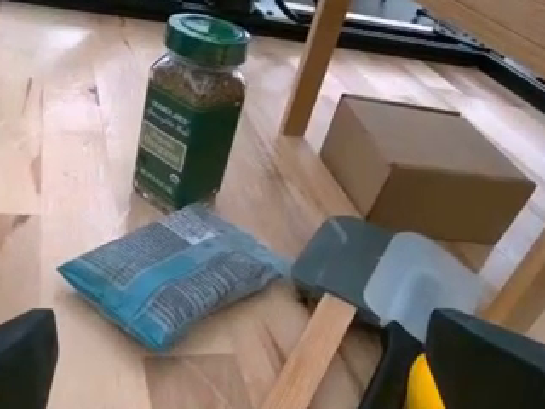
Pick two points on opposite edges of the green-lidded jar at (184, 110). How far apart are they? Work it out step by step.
True size ~ 5.2 cm
Edges: (144, 104), (237, 120)
Size in the image = sqrt((237 - 144)**2 + (120 - 104)**2) = 94 px
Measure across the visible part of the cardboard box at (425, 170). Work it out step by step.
True size ~ 13.9 cm
Edges: (323, 149), (529, 193)
Size in the image = sqrt((529 - 323)**2 + (193 - 149)**2) = 211 px
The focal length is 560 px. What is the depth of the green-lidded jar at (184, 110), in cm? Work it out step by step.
Distance = focal length * true size / size in the image = 560 * 5.2 / 94 = 31.0 cm
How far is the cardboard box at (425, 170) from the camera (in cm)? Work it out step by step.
Distance = focal length * true size / size in the image = 560 * 13.9 / 211 = 36.9 cm
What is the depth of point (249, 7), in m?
0.649
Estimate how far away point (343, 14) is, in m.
0.377
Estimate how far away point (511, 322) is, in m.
0.233
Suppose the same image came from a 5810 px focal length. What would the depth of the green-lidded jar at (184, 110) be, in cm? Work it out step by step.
Distance = focal length * true size / size in the image = 5810 * 5.2 / 94 = 321.4 cm
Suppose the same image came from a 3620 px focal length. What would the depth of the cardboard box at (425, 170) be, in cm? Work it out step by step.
Distance = focal length * true size / size in the image = 3620 * 13.9 / 211 = 238.5 cm
